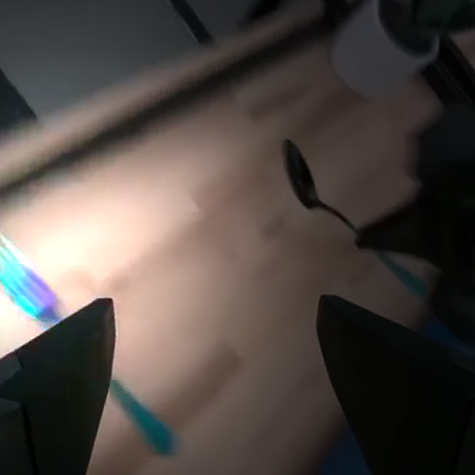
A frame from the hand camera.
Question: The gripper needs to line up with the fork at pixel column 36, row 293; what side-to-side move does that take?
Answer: left by 12.0 cm

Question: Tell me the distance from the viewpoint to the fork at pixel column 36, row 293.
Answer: 33.2 cm

